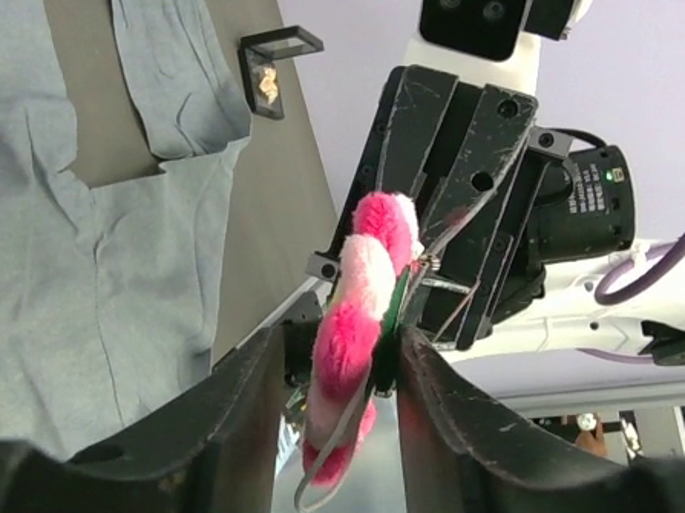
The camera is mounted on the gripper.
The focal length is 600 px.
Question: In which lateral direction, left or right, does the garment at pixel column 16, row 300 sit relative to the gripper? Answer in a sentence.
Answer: Relative to the end effector, the garment at pixel column 16, row 300 falls on the left.

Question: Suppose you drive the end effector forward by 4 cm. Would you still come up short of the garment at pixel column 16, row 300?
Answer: Yep

